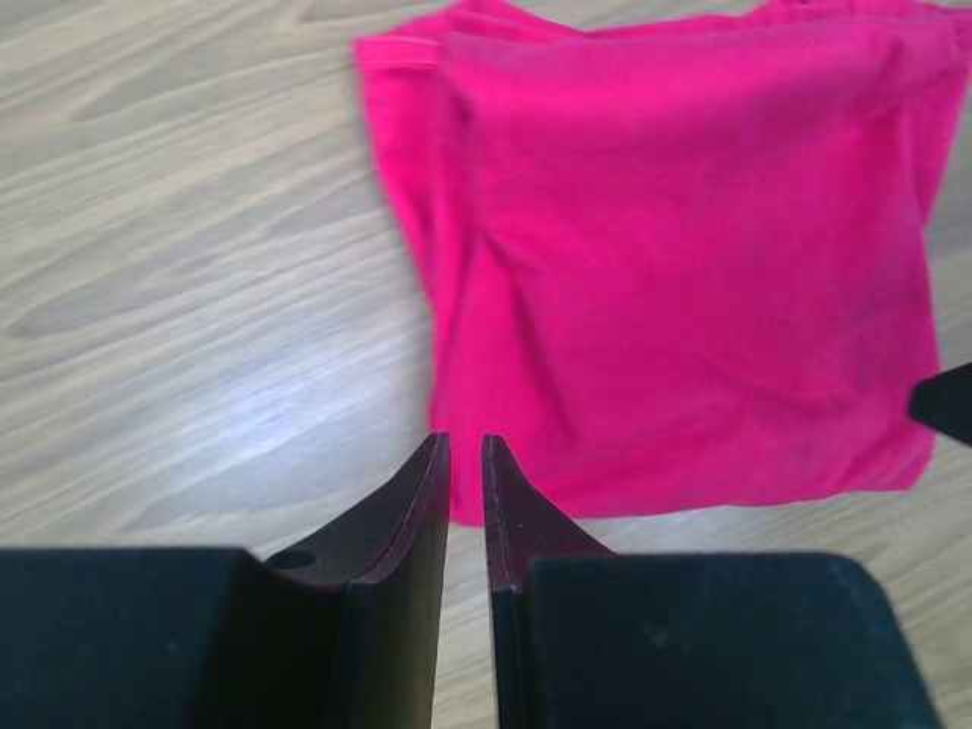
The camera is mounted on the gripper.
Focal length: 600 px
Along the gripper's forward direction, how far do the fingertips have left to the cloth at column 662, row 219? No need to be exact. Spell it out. five inches
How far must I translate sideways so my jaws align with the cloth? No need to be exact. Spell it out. three inches right
